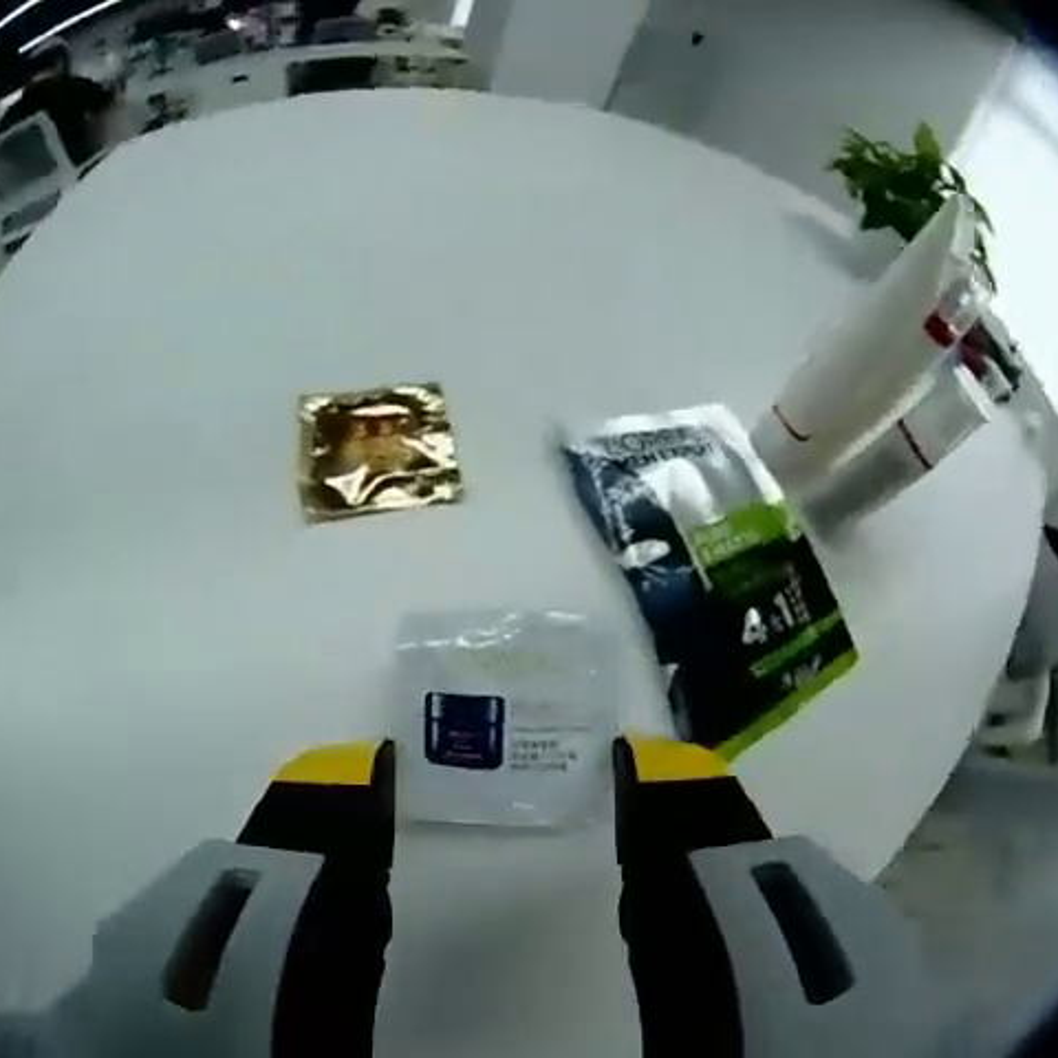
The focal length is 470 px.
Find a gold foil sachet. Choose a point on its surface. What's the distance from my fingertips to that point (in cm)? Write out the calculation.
Where the fingertips would meet: at (481, 722), depth: about 12.4 cm
Gold foil sachet: at (373, 446), depth: about 18.4 cm
Ahead = object depth - fingertip depth = 18.4 - 12.4 = 6.0 cm
Right of the fingertips: about -4.5 cm
Down from the fingertips: about -9.0 cm
Total distance = sqrt(ahead^2 + right^2 + down^2) = sqrt(6.0^2 + (-4.5)^2 + (-9.0)^2) = 11.7 cm
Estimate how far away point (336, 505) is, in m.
0.170
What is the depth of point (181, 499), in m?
0.158
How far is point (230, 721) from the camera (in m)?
0.129
